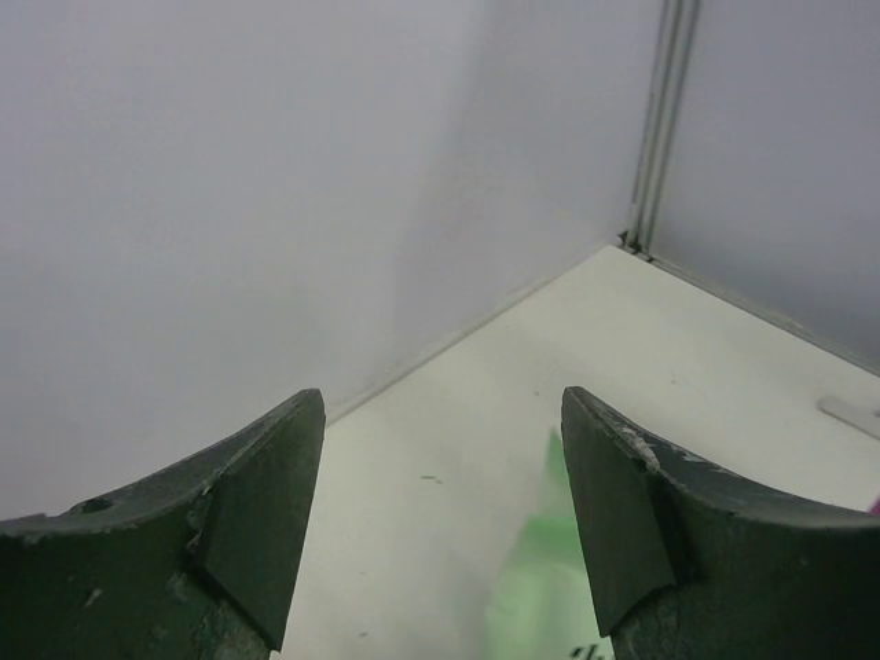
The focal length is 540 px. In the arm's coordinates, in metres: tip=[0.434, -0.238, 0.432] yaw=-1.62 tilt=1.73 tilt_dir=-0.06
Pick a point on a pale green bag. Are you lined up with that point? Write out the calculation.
Pale green bag: at (539, 615)
Going straight down, the gripper lands: below the picture
Gap right in the picture ~ 0.031 m
Gap up in the picture ~ 0.002 m
Picture right, in the arm's axes = (cos(yaw), sin(yaw)) = (cos(-1.62), sin(-1.62)) = (-0.049, -0.999)
Picture up, in the arm's axes = (-sin(yaw), cos(yaw)) = (0.999, -0.049)
Move = gap right * picture right + gap up * picture up = 0.031 * (-0.049, -0.999) + 0.002 * (0.999, -0.049) = (0.000, -0.031) m
Target = tip + move = (0.434, -0.238) + (0.000, -0.031) = (0.434, -0.269) m
Length of the move = sqrt(0.000**2 + (-0.031)**2) = 0.031 m
Lined up (within 0.02 m)? 0.031 >= 0.02, so no
